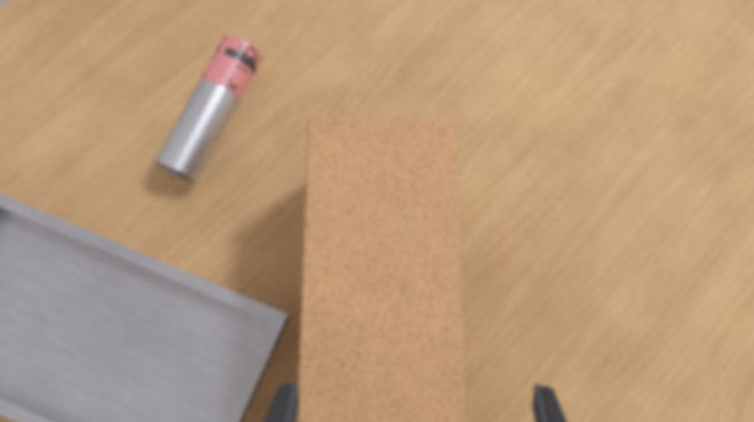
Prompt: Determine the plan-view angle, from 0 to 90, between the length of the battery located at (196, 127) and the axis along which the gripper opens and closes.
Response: 68°

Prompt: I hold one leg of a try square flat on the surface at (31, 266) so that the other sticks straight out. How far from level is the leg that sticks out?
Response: 90°

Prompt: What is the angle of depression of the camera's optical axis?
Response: 76°

